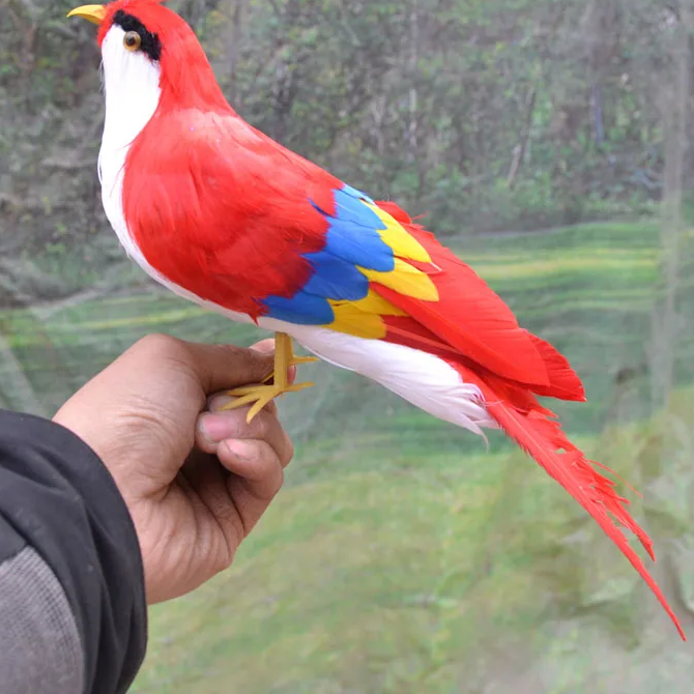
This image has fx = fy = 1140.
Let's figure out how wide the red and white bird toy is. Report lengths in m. ~0.09 m
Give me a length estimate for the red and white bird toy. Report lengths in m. ~0.30 m
